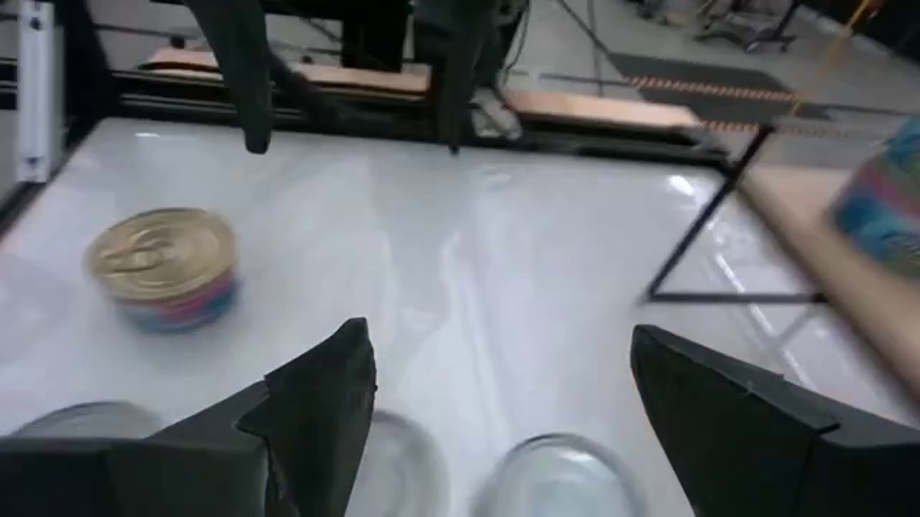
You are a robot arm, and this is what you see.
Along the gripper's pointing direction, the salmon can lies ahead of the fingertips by 19.7 cm.
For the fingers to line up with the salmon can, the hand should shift 21.8 cm left.
